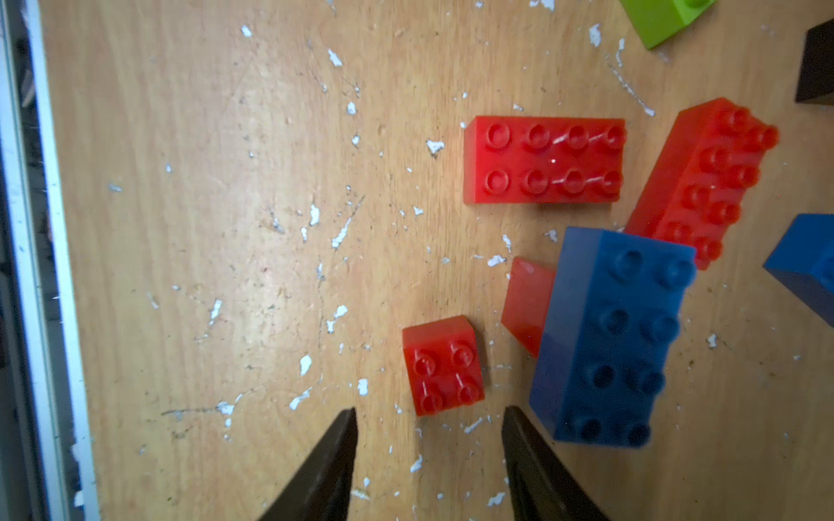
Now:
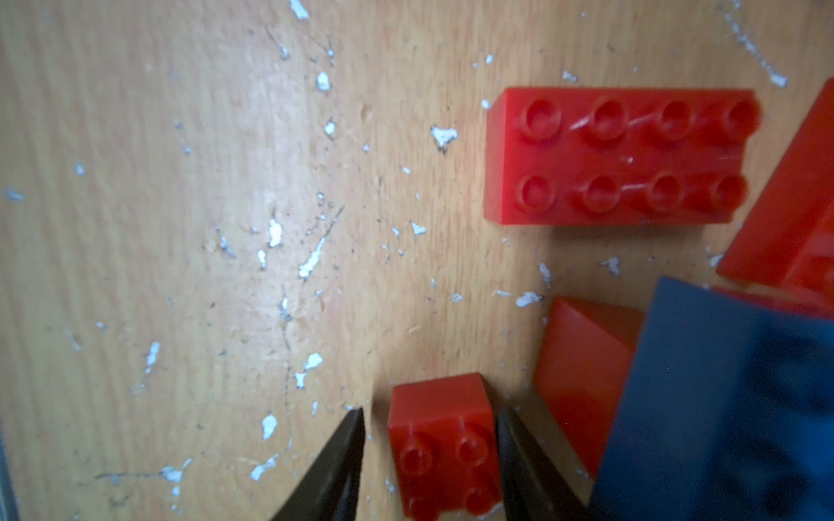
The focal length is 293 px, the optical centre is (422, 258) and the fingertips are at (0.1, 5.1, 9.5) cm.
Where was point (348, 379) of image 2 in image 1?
[367, 324]
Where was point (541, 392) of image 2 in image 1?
[507, 327]
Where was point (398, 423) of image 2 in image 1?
[409, 345]
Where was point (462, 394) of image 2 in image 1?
[452, 326]
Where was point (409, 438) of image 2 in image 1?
[418, 352]
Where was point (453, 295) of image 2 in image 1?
[443, 259]
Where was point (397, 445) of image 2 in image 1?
[409, 358]
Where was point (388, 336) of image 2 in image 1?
[396, 290]
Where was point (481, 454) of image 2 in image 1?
[468, 359]
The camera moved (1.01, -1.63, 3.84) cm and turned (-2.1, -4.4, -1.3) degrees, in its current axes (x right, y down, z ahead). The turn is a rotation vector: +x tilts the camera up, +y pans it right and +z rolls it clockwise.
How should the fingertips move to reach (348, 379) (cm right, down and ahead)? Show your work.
Match in image 1: (367, 324)
Lens distortion: small
Corrected for the turn = (367, 324) rotated by (2.1, 4.4, 1.3) degrees = (389, 311)
Shift in y = 311 − 379 = -68 px
Pixels from centre = 311 − 258 = 53 px
Depth = (focal length × move down − pixels from centre × move ahead) ÷ shift = (293 × (-1.63) − 53 × 3.84) ÷ (-68) = (-477.59 − 203.52) ÷ (-68) = -681.11 ÷ (-68) = 10.0 cm
Right of the camera ≈ -2.5 cm
Down from the camera ≈ 3.9 cm
From the fingertips = (right, down, depth) − fingertips = (-2.5, 3.9, 10.0) − (0.1, 5.1, 9.5) = (-2.6, -1.2, 0.5) cm
Between the fingers? maybe
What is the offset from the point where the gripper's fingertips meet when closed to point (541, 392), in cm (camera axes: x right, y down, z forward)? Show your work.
Match in image 1: (507, 327)
Lens distortion: small
Corrected for the turn = (507, 327) rotated by (2.1, 4.4, 1.3) degrees = (530, 320)
Shift in y = 320 − 392 = -72 px
Pixels from centre = 320 − 258 = 62 px
Depth = (focal length × move down − pixels from centre × move ahead) ÷ shift = (293 × (-1.63) − 62 × 3.84) ÷ (-72) = (-477.59 − 238.08) ÷ (-72) = -715.67 ÷ (-72) = 9.9 cm
Right of the camera ≈ 4.1 cm
Down from the camera ≈ 4.3 cm
From the fingertips = (right, down, depth) − fingertips = (4.1, 4.3, 9.9) − (0.1, 5.1, 9.5) = (4.0, -0.8, 0.4) cm
Between the fingers? maybe
